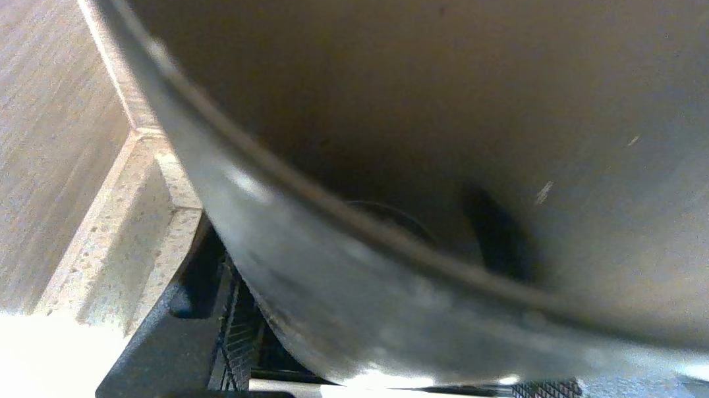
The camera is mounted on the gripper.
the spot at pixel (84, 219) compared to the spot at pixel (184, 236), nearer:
The spot at pixel (84, 219)
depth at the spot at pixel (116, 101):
19 cm
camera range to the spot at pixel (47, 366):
14 cm
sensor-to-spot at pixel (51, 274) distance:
15 cm
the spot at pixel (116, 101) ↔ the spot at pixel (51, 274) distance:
8 cm
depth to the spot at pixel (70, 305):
15 cm
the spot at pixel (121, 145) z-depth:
19 cm
